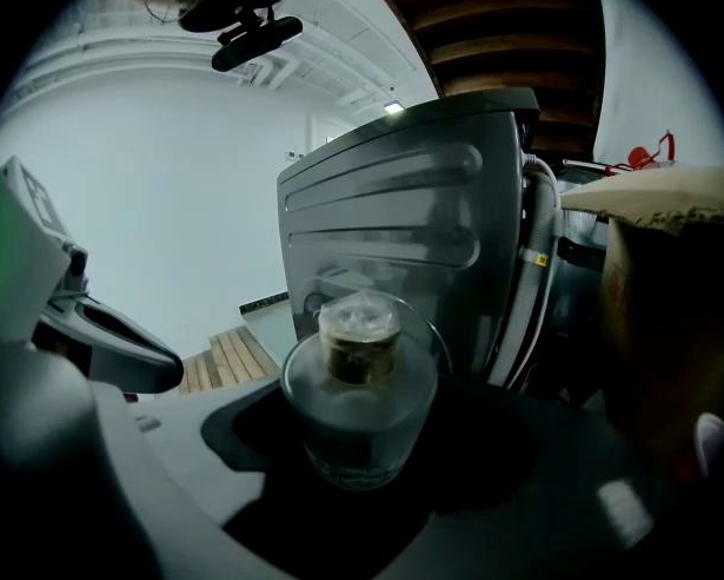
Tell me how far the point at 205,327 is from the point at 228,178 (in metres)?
1.305

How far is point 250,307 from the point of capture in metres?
1.558

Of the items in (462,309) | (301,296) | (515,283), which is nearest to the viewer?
(515,283)

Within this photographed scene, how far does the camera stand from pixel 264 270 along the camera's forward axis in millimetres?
1616

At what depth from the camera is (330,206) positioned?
0.301 m

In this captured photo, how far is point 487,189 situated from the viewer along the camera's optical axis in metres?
0.146

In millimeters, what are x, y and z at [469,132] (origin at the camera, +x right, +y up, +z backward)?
(115, 167, -135)

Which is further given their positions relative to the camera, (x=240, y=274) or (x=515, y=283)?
(x=240, y=274)

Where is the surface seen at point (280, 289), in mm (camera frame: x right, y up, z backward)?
(-863, 3, -1797)

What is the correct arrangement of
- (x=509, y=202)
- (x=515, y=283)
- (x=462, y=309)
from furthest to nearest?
(x=462, y=309) → (x=515, y=283) → (x=509, y=202)

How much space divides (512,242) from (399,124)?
198mm

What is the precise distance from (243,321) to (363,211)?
5.682 feet

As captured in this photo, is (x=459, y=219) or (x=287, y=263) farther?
(x=287, y=263)

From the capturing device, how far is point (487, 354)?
193mm

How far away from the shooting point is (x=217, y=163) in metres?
1.031

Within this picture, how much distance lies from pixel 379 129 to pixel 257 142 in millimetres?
1819

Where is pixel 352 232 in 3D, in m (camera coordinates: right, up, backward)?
(-0.015, 0.093, -0.283)

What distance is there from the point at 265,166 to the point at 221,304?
1.340 m

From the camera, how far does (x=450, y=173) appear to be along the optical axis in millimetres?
165

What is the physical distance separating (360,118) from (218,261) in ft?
8.878

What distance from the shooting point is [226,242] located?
4.222ft

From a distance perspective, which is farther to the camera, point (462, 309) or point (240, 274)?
point (240, 274)

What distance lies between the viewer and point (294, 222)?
1.277 feet
